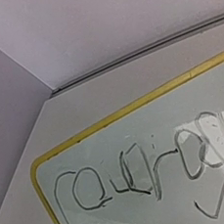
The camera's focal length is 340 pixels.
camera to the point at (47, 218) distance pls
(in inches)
The depth is 21.9 in.
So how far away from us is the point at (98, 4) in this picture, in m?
It's 0.661 m away.
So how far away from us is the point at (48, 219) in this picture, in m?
0.555 m or so.
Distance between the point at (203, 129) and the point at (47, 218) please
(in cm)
Somewhere around 42.4 cm.
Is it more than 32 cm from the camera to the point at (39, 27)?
Yes
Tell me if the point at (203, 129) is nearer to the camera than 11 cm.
No
